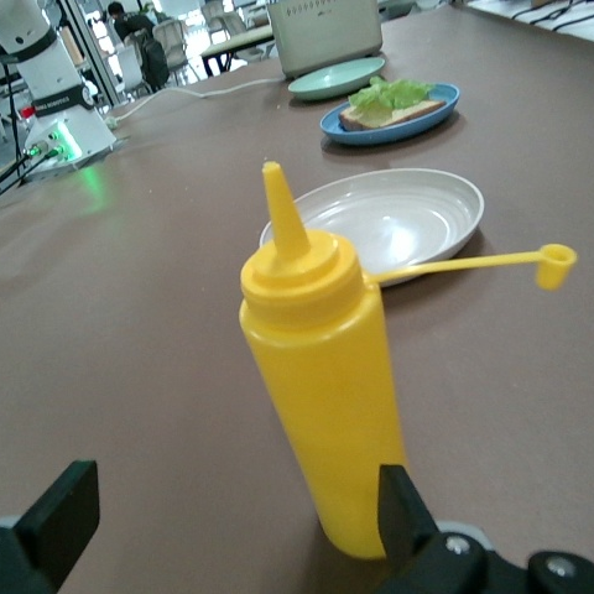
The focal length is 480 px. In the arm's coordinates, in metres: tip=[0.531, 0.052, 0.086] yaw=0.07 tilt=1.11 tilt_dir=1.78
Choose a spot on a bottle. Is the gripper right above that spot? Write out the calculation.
Bottle: pixel (321, 371)
Where the gripper would land: (306, 591)
Offset right in the image ≈ 0.036 m
Offset up in the image ≈ 0.008 m
Image right, in the arm's axes = (cos(yaw), sin(yaw)) = (cos(0.07), sin(0.07)) = (0.998, 0.070)
Image up, in the arm's axes = (-sin(yaw), cos(yaw)) = (-0.070, 0.998)
Move = offset right × image right + offset up × image up = 0.036 × (0.998, 0.070) + 0.008 × (-0.070, 0.998) = (0.035, 0.011) m
New position = tip + move = (0.531, 0.052) + (0.035, 0.011) = (0.566, 0.063) m
Length of the move = √(0.035² + 0.011²) = 0.037 m
Lined up (within 0.02 m)? 0.037 ≥ 0.02, so no
